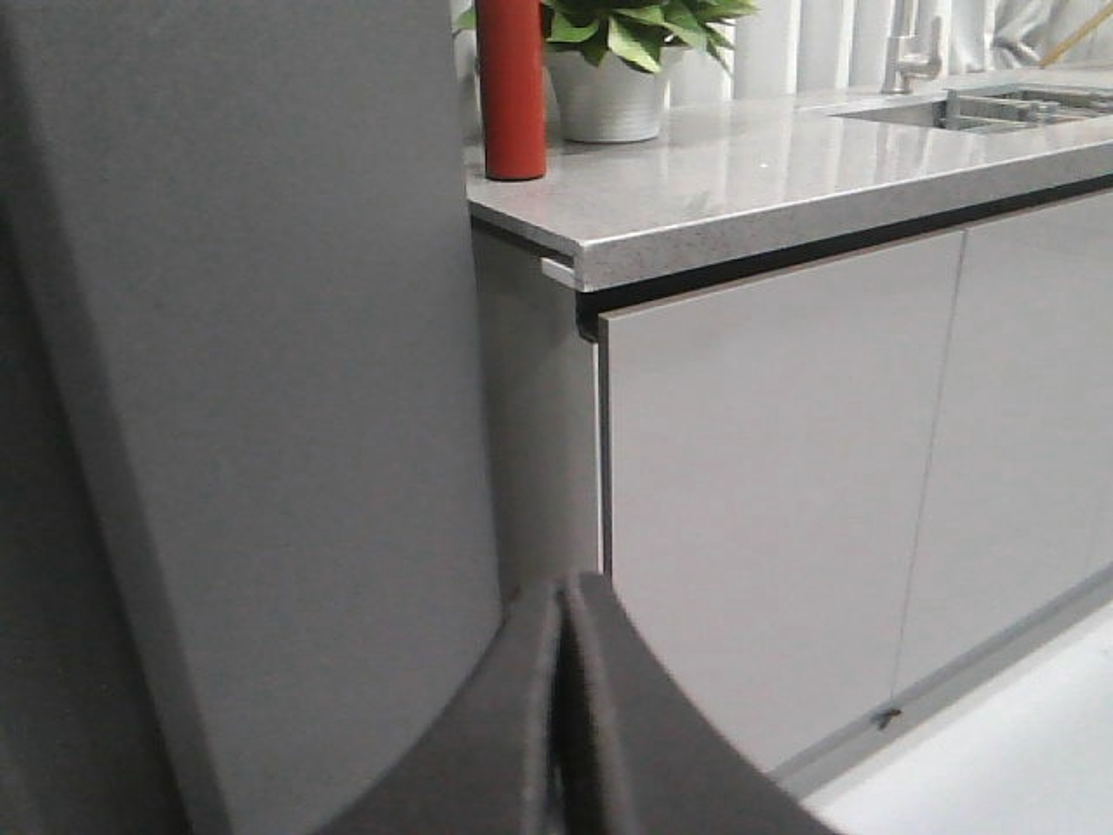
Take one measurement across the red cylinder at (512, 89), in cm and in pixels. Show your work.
Real size ≈ 6.7 cm
Opposite edges: (480, 92), (543, 88)
Apparent size = √((543 - 480)² + (92 - 88)²) = 63 px
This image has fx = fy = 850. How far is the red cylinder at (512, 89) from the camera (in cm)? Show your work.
Depth = focal length × real size / apparent size = 850 × 6.7 / 63 = 90.4 cm
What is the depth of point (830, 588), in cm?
106.8
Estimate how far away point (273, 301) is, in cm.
53.4
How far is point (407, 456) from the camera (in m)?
0.64
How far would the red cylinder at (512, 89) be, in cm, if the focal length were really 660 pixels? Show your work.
Depth = focal length × real size / apparent size = 660 × 6.7 / 63 = 70.2 cm
